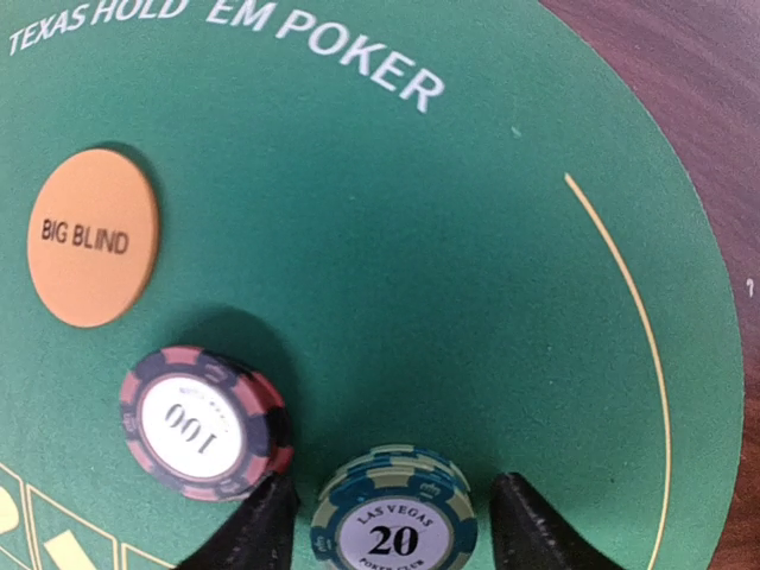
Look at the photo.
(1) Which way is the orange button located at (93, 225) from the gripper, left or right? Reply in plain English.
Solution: My answer: left.
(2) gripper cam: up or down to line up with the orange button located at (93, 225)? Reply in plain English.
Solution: Go up.
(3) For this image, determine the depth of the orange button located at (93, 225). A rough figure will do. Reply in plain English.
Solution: Depth: 9 centimeters.
